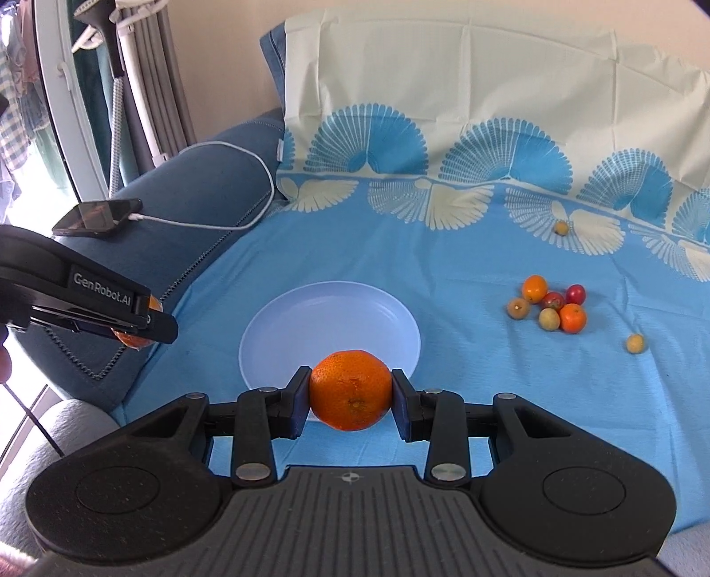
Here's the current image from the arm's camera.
- Pixel 138,385 or the bare orange at 351,389: which one is nearer the camera?
- The bare orange at 351,389.
- the phone at 100,218 or the blue cloth at 400,249 nearer to camera
- The phone.
- Compared with pixel 442,148, is pixel 218,460 closer to the camera? Return a boolean.
- True
